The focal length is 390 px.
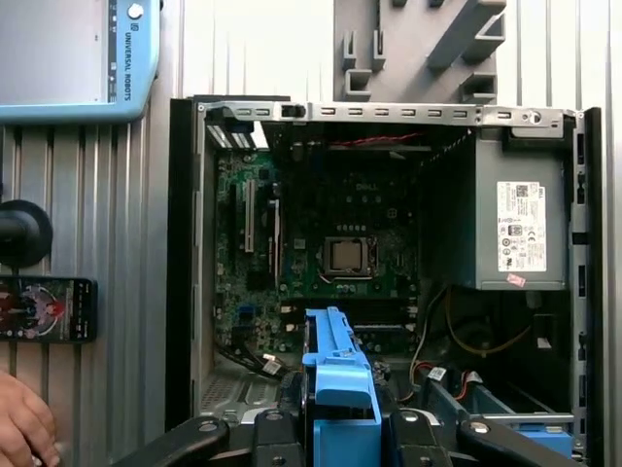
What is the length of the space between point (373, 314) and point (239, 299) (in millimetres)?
161

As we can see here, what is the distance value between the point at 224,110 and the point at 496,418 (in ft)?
1.12

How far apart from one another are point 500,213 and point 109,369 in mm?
473

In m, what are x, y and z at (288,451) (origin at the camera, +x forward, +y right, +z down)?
(0.094, -0.006, 0.053)

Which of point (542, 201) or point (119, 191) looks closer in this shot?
point (542, 201)

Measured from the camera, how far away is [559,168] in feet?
1.08

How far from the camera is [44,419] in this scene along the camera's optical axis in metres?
0.46

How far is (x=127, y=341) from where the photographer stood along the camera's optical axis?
47.3cm

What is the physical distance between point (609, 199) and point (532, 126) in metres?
0.27

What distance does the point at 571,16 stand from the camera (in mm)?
499

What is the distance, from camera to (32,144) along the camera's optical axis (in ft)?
1.56

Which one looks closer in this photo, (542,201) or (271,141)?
(542,201)

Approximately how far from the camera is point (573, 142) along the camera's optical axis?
12.68 inches

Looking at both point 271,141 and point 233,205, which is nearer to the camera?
point 271,141

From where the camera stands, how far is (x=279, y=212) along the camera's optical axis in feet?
1.30

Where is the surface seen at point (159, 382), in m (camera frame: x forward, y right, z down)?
(0.474, -0.188, 0.180)

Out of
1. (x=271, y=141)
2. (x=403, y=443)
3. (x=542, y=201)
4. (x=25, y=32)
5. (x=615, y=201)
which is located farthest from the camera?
(x=615, y=201)

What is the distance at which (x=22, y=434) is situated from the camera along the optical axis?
43.7cm

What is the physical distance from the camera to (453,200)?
38.1 centimetres

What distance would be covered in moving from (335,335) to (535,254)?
23.3cm

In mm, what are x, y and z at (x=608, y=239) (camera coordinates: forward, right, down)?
(491, 384, 3)

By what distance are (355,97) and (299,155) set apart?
9.5cm

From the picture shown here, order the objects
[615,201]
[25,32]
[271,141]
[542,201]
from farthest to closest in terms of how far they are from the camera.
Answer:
[615,201]
[25,32]
[271,141]
[542,201]
